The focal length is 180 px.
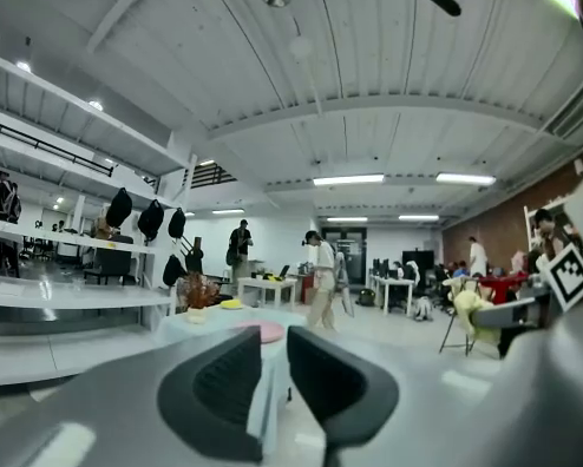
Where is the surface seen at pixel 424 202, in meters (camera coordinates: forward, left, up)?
(4.938, -4.165, 0.991)

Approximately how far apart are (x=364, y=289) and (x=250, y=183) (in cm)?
425.1

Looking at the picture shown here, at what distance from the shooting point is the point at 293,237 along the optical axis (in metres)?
5.317

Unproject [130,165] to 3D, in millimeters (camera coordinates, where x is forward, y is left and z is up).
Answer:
(1398, 1698, 753)

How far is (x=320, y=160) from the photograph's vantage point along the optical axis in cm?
342.9

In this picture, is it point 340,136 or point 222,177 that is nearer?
point 340,136

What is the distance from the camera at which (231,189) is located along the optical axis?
4.970 m

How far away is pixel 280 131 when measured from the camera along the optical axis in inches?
102.80

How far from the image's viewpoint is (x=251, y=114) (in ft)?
7.386

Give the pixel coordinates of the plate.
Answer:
[268,331]

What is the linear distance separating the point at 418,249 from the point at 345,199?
9.714 ft

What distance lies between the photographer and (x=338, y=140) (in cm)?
278.8

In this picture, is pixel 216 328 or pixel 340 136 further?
pixel 340 136

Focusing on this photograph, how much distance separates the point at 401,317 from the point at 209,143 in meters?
5.036

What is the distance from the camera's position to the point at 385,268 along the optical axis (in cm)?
426.0

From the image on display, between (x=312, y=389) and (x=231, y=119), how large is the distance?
9.851 ft

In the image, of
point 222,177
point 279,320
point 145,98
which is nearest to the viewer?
point 279,320

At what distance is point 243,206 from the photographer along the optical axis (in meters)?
5.725
